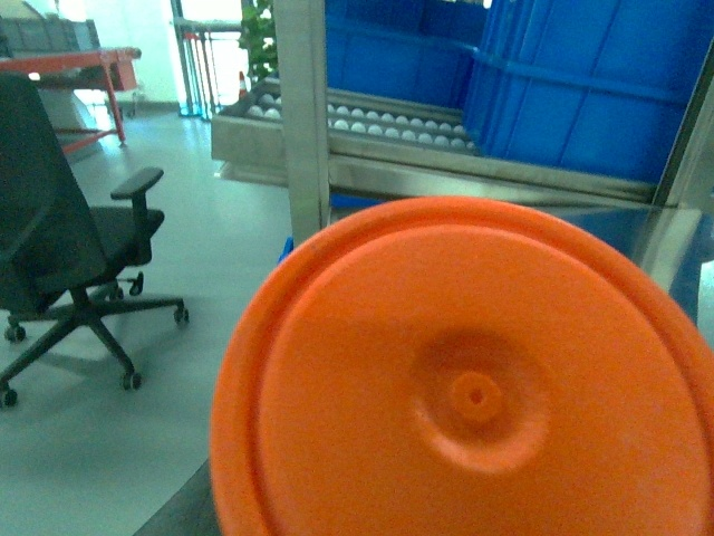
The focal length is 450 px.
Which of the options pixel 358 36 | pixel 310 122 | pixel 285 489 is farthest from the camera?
pixel 358 36

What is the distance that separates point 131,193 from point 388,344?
1.48 meters

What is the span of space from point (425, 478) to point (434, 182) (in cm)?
70.4

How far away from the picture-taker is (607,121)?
0.76 m

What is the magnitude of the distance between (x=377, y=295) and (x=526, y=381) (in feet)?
0.10

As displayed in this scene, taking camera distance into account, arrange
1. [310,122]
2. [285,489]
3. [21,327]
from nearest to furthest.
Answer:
[285,489], [310,122], [21,327]

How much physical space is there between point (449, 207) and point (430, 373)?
3.1cm

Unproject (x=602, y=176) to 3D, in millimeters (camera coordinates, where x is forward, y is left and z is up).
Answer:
(792, -422, 179)

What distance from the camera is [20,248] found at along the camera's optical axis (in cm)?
118.6

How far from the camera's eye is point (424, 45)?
112.4 centimetres

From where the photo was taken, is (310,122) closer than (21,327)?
Yes

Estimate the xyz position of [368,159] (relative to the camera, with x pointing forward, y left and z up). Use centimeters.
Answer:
(75.7, -0.5, 20.0)

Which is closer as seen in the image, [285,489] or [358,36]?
[285,489]

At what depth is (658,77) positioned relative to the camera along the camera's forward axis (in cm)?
72.4

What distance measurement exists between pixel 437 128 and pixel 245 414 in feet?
3.48

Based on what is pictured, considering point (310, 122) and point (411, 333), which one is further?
point (310, 122)

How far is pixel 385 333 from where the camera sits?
7.8 centimetres

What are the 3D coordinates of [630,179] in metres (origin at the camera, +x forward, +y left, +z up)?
(0.796, -0.474, 0.176)

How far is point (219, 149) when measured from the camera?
73.1cm

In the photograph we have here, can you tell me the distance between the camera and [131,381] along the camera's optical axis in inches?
56.88

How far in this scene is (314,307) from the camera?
79 millimetres

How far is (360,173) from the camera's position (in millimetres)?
727

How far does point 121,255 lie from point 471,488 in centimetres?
154.6
